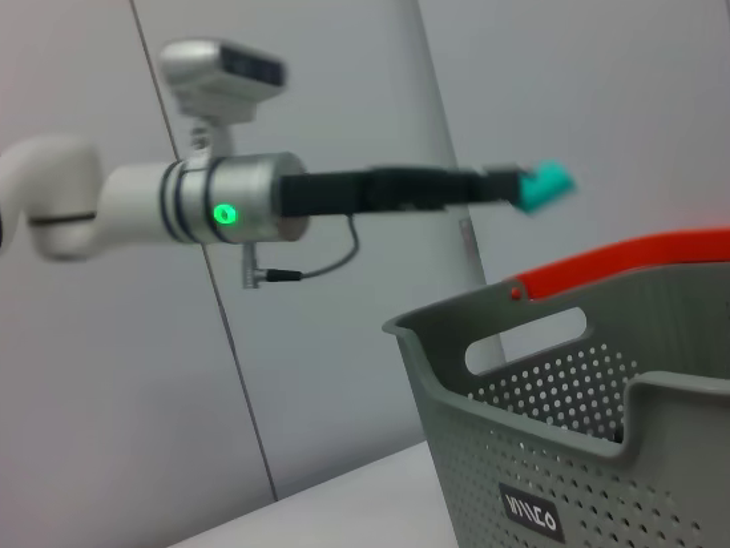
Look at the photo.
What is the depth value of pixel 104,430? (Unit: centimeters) 81.7 centimeters.
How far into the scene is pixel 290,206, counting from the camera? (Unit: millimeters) 513 millimeters.
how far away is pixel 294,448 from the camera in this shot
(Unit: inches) 34.9 inches.
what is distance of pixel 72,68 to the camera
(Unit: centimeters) 79.2 centimeters.
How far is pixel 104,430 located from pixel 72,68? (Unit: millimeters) 363 millimeters.
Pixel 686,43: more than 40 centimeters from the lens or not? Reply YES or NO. YES.
